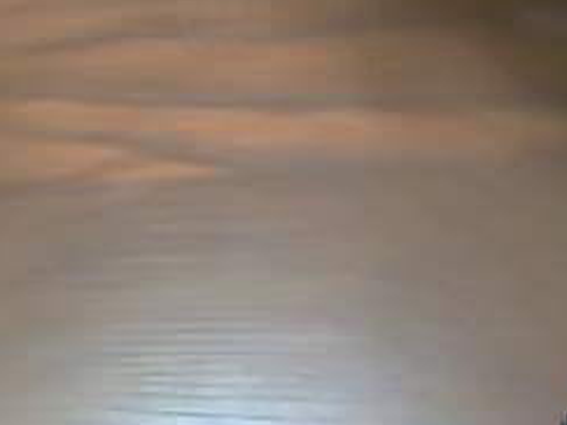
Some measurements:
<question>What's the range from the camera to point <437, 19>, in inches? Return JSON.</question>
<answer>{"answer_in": 10.2}</answer>
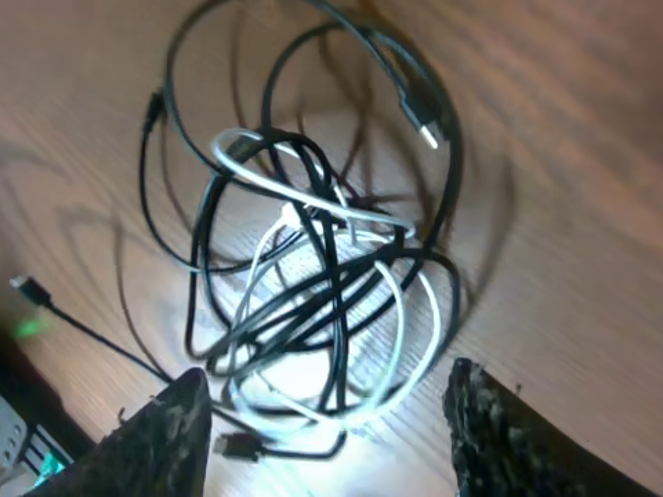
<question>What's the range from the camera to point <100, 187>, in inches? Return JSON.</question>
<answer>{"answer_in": 12.8}</answer>
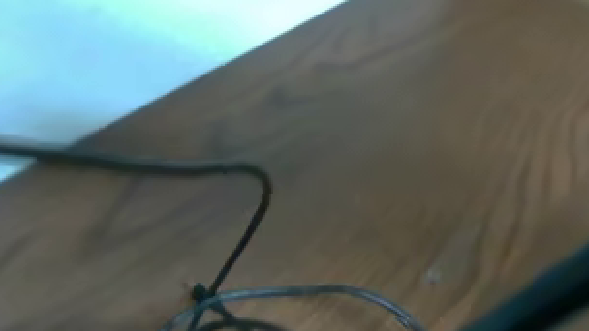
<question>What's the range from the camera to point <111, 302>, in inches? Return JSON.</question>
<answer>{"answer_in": 17.6}</answer>
